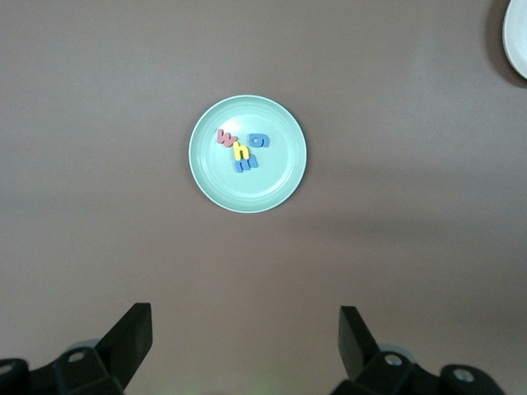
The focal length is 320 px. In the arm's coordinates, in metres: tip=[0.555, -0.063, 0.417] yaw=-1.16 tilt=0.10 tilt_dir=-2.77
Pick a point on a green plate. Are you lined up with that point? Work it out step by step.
Green plate: at (247, 193)
Spot straight below the gripper: (261, 192)
Gap right in the image ~ -0.025 m
Gap up in the image ~ -0.002 m
Image right, in the arm's axes = (cos(yaw), sin(yaw)) = (cos(-1.16), sin(-1.16)) = (0.399, -0.917)
Image up, in the arm's axes = (-sin(yaw), cos(yaw)) = (0.917, 0.399)
Move = gap right * image right + gap up * image up = -0.025 * (0.399, -0.917) + (-0.002) * (0.917, 0.399) = (-0.012, 0.022) m
New position = tip + move = (0.555, -0.063) + (-0.012, 0.022) = (0.543, -0.041) m
Length of the move = sqrt((-0.012)**2 + 0.022**2) = 0.025 m
Lined up (within 0.02 m)? 0.025 >= 0.02, so no
